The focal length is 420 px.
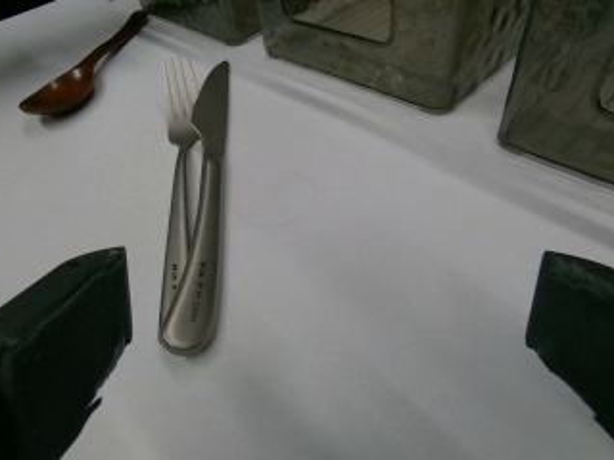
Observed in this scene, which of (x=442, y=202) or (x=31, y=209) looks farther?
(x=31, y=209)

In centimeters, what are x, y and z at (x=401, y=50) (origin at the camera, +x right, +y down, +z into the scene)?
(4.9, -9.4, 22.0)

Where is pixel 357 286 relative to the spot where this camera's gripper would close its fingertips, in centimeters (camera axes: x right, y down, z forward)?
(1.7, 1.3, 5.0)

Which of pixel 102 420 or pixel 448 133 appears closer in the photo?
pixel 102 420

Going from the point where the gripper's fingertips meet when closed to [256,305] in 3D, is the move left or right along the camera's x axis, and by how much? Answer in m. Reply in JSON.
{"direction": "left", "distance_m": 0.023}

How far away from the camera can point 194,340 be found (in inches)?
5.93

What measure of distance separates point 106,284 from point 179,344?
81mm

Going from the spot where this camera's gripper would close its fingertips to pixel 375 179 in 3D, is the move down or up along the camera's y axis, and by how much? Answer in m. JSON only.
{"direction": "up", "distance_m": 0.033}

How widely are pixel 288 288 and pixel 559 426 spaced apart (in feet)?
0.317

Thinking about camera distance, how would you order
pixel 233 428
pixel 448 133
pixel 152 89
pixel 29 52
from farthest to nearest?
pixel 29 52
pixel 152 89
pixel 448 133
pixel 233 428

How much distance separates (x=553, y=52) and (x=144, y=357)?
19.7 cm

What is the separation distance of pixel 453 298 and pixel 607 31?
108 millimetres

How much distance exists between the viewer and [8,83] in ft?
1.085

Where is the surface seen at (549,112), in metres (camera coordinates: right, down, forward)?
(0.103, -0.050, 0.182)

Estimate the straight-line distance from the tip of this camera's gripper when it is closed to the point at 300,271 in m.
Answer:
0.058

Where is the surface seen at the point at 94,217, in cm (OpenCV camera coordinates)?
(-10.9, -0.6, 20.8)

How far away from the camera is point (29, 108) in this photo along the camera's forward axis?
0.271 metres

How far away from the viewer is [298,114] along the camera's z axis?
24.4 cm

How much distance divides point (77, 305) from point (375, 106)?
206mm

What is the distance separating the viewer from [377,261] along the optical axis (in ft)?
0.555

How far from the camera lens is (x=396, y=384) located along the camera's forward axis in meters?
0.136

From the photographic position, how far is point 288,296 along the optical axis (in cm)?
16.3

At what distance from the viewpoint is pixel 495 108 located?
22.4cm

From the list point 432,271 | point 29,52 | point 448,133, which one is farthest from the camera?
point 29,52

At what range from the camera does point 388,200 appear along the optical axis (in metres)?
0.190

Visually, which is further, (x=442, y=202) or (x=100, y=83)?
(x=100, y=83)
